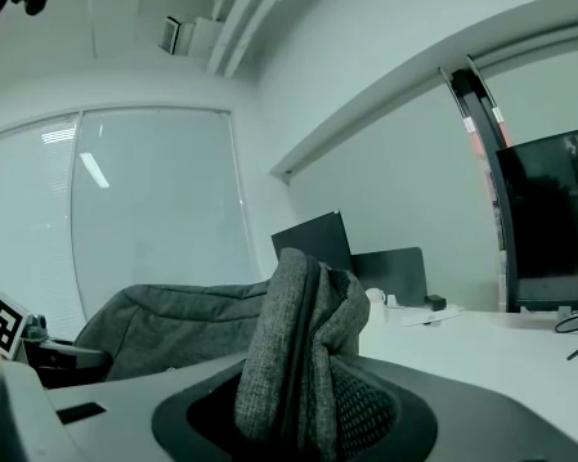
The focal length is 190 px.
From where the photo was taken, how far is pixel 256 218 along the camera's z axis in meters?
1.473

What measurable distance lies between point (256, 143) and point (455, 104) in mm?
1388

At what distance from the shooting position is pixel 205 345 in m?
0.241

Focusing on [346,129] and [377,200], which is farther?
[346,129]

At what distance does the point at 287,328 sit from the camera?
82 millimetres

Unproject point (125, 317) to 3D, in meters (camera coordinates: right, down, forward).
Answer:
(-0.271, 0.131, 0.247)

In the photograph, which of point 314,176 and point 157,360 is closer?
point 157,360

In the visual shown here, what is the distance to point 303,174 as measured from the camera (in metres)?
1.478

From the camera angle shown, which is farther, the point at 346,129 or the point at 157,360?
the point at 346,129

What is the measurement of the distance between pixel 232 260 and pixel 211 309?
111.4 centimetres

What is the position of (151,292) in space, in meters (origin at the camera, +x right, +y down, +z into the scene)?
(-0.237, 0.098, 0.284)

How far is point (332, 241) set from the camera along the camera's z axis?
2.680 ft

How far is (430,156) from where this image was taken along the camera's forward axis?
72.7 cm

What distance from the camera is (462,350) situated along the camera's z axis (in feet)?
1.026

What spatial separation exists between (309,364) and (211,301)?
0.234 metres

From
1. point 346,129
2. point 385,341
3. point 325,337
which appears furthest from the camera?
point 346,129

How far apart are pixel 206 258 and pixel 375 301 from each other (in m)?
1.078

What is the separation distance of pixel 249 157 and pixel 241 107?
20.12 inches

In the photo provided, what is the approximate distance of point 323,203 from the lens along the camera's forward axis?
1.323 metres

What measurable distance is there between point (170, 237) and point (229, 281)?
0.492 m

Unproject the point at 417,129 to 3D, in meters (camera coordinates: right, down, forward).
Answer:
(0.579, -0.487, 0.759)

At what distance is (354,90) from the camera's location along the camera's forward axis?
2.780 ft

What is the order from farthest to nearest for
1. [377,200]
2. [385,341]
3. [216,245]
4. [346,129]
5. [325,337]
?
1. [216,245]
2. [346,129]
3. [377,200]
4. [385,341]
5. [325,337]
